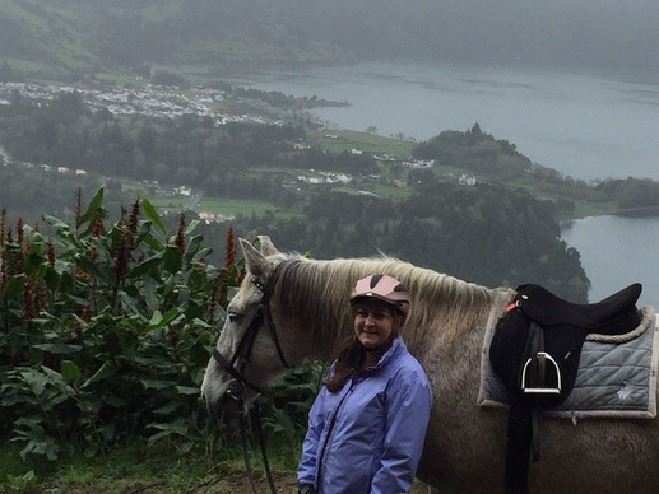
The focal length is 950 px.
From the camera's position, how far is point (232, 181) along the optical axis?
1745 centimetres

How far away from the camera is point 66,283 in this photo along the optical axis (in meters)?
7.03

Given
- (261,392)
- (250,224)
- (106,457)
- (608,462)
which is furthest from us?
(250,224)

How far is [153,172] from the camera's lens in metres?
19.3

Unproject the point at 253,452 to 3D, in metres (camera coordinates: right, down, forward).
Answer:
(-0.50, 1.37, 6.48)

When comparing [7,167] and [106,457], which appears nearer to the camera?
[106,457]

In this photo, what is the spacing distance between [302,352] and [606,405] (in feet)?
4.55

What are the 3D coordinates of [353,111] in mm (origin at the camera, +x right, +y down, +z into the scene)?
(800, -4320, 30288)

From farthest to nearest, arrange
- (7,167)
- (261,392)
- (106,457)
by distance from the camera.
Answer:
(7,167) → (106,457) → (261,392)

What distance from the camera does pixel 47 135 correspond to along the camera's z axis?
22796 millimetres

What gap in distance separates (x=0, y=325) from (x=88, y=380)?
96cm

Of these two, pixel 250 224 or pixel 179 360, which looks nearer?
pixel 179 360

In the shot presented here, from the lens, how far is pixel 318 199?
558 inches

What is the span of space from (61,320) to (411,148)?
15.0m

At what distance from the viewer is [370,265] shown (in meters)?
4.18

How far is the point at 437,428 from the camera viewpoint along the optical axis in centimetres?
390

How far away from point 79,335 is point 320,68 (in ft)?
117

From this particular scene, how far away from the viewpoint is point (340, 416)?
3.67 meters

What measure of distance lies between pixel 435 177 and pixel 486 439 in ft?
42.6

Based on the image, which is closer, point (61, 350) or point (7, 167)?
point (61, 350)

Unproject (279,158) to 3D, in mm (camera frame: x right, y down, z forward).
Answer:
(-986, -1823, 19796)

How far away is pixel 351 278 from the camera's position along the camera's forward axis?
13.6ft

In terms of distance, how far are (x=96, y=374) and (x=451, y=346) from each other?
3156 mm
